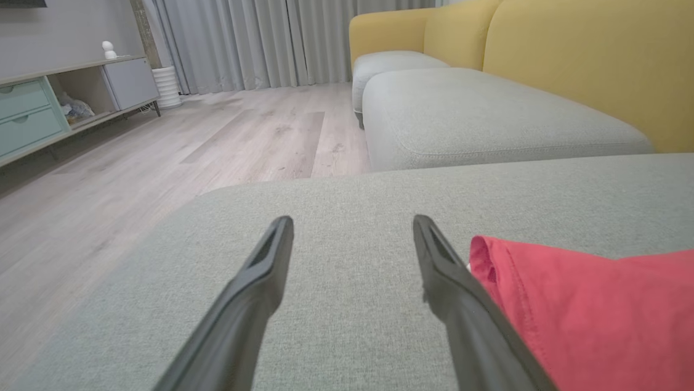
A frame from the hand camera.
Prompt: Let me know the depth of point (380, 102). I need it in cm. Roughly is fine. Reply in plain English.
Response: In this image, the depth of point (380, 102) is roughly 103 centimetres.

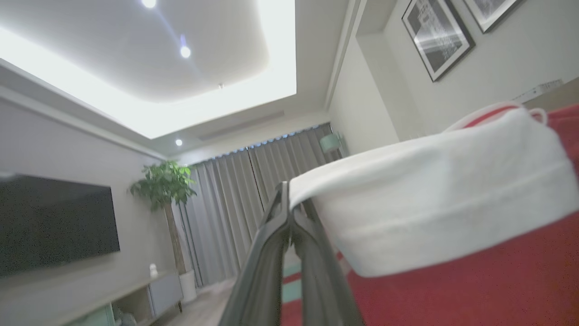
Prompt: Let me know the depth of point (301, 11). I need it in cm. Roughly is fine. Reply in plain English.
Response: In this image, the depth of point (301, 11) is roughly 189 centimetres.

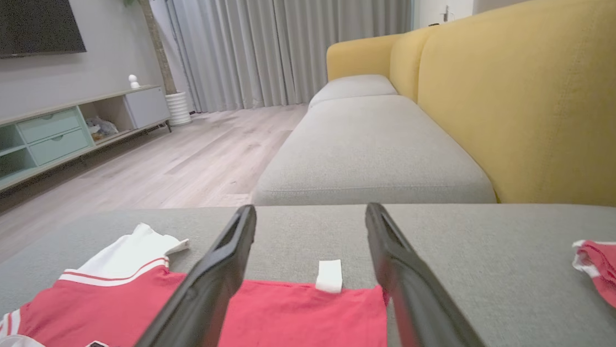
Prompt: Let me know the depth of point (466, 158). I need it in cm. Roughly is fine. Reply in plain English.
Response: In this image, the depth of point (466, 158) is roughly 65 centimetres.

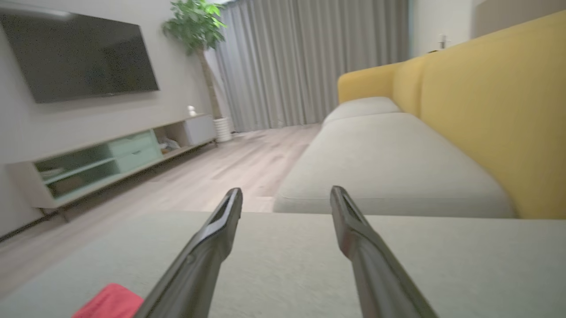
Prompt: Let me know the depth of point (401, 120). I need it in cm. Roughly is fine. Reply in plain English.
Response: In this image, the depth of point (401, 120) is roughly 109 centimetres.

